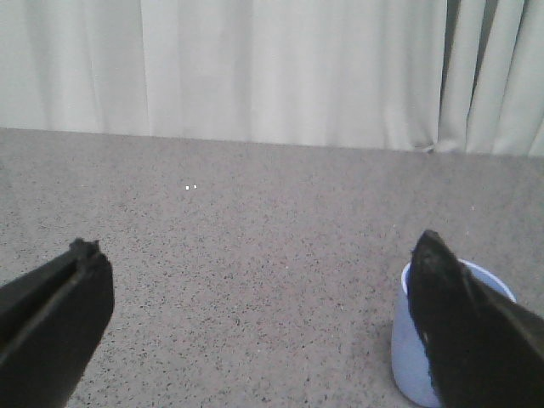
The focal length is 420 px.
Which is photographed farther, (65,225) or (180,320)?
(65,225)

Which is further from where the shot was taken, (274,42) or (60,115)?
(60,115)

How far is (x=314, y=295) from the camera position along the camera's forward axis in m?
0.437

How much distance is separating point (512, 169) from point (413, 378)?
534 mm

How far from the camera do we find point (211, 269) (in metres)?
0.464

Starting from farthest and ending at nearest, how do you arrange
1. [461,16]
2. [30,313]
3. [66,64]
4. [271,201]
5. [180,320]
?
[66,64], [461,16], [271,201], [180,320], [30,313]

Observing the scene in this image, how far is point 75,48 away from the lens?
694 millimetres

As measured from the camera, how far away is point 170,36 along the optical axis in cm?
67.1

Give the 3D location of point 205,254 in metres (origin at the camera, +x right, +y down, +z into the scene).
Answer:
(-0.079, 0.081, 0.485)

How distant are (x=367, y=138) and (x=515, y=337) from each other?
0.724 meters

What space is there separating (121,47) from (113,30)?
0.090 feet

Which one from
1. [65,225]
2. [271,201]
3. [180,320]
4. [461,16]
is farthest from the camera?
[461,16]

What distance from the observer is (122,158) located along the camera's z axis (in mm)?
683

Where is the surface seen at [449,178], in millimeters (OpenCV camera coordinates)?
(288, -10, 683)

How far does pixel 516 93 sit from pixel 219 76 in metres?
0.510

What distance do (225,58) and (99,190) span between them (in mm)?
293

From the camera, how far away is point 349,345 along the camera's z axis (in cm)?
38.5

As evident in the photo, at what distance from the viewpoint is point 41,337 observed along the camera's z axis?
0.239ft

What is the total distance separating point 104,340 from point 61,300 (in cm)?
33.8

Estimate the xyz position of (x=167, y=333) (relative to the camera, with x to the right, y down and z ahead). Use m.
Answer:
(-0.096, 0.136, 0.385)

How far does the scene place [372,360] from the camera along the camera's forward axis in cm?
37.2

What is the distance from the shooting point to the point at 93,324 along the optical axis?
0.292 ft

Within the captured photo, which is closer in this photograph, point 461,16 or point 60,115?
point 461,16
